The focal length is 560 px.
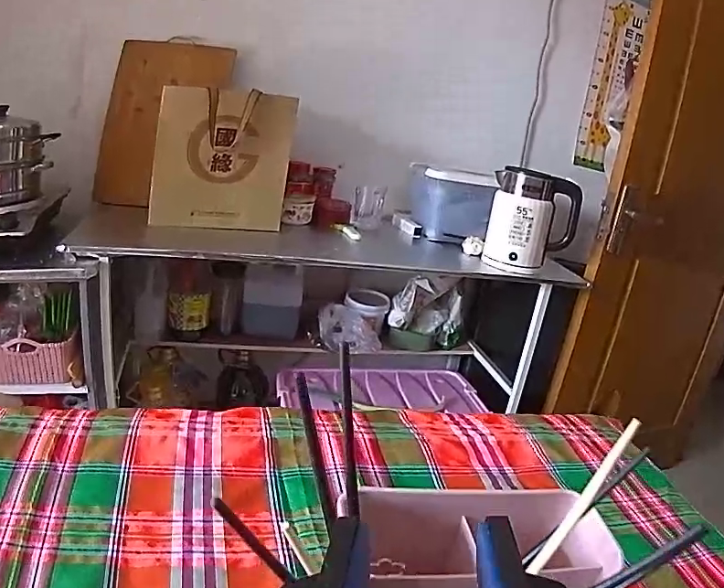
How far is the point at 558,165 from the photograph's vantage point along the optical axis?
5.625ft

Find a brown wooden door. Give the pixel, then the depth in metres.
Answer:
(691, 160), 1.325 metres

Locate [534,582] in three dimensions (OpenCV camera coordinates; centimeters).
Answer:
(2.9, 4.8, 8.3)

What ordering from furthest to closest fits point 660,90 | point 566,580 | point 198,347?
point 198,347 > point 660,90 > point 566,580

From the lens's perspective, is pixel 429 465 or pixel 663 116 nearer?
pixel 429 465

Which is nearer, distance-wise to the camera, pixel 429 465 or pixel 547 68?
pixel 429 465

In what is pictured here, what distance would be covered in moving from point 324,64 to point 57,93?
734mm

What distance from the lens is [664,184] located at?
51.82 inches

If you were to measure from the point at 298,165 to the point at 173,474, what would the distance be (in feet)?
3.79

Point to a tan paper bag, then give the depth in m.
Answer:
(222, 160), 1.219 m

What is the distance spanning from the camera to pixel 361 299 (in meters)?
1.61

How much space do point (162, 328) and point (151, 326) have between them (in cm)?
3.1

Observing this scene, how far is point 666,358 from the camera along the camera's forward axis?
5.223 ft

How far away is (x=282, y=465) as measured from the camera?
1.670 ft

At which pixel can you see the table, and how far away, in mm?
(88, 571), 345 mm

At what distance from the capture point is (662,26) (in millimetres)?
1141

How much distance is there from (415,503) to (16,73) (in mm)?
1550

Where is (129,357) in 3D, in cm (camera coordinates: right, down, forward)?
(-62.3, 14.8, 140.4)

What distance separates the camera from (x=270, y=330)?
1513mm

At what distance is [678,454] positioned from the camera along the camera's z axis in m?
1.86
